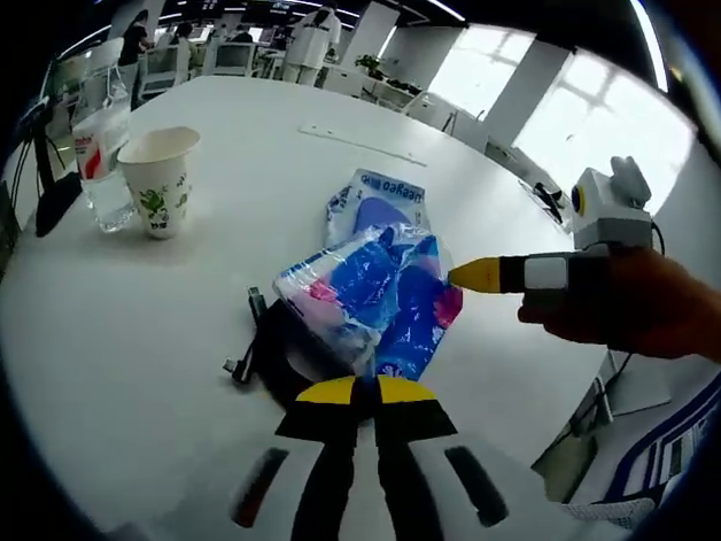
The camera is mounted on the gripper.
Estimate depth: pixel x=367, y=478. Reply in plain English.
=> Close to 11.3 centimetres.
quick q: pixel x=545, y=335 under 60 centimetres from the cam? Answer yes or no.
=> Yes
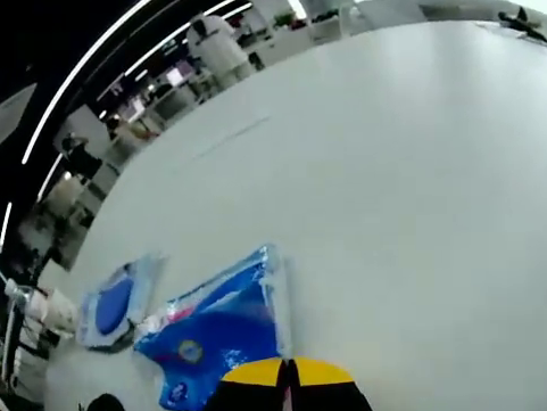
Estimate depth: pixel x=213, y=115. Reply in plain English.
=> Close to 65.6 centimetres.
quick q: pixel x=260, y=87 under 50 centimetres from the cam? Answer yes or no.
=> No
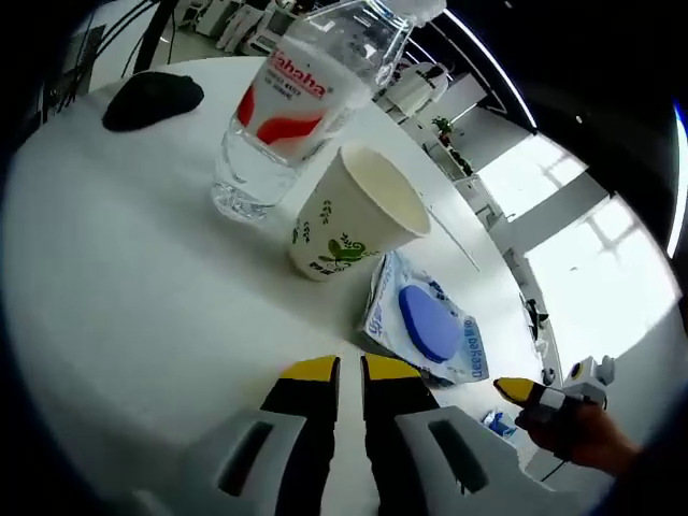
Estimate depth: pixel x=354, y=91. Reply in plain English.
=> Close to 7.6 centimetres.
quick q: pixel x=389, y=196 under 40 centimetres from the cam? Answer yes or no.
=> Yes
